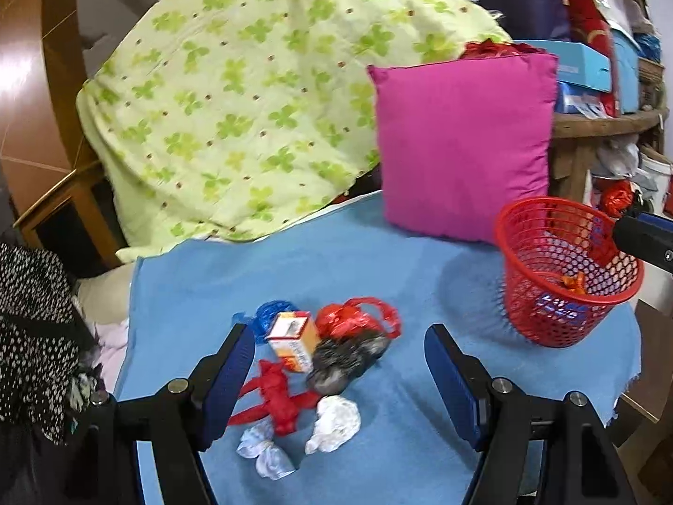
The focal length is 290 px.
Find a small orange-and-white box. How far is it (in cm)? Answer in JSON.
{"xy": [292, 338], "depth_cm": 34.9}
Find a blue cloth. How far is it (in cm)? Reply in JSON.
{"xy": [384, 269], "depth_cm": 55.0}
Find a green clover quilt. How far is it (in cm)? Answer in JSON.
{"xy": [254, 86], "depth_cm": 88.2}
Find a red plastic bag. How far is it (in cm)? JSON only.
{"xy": [354, 318], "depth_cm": 38.8}
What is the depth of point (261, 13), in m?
0.761
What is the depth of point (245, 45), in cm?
80.5
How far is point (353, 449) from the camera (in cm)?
27.8
